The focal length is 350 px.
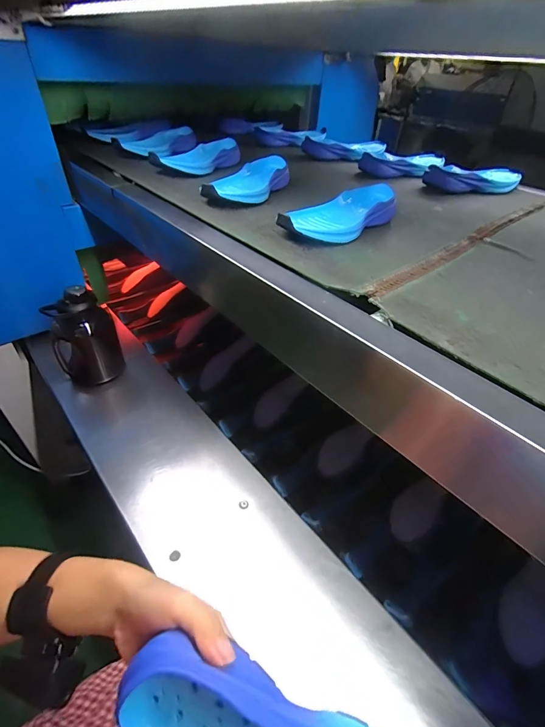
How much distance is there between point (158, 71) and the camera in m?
0.755

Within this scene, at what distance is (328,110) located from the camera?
125.1 cm

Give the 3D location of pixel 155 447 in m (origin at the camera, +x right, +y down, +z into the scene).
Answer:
(-0.243, 0.175, 0.727)

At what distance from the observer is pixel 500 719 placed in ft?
1.597

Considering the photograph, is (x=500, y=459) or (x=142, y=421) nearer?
(x=500, y=459)

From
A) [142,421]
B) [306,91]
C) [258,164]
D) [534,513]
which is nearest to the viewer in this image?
[534,513]

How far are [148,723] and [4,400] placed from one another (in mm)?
1058

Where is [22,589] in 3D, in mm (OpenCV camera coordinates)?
(-212, 191, 296)

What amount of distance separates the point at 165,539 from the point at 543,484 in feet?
2.089

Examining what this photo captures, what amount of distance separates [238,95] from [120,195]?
1.831 ft

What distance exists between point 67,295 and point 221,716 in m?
0.738

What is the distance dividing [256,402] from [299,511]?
27.1cm

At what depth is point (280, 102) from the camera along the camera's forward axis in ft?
3.445

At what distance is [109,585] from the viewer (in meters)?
0.284

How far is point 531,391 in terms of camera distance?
29.3 cm

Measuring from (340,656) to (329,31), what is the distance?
4.265ft

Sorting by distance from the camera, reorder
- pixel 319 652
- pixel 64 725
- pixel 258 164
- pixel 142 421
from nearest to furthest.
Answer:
1. pixel 64 725
2. pixel 319 652
3. pixel 258 164
4. pixel 142 421

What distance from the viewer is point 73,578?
29.6 cm

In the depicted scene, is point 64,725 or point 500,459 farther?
point 500,459

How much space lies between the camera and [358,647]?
490mm

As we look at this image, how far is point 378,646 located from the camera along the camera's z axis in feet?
1.606

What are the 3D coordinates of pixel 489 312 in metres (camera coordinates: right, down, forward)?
(0.237, -0.055, 0.382)
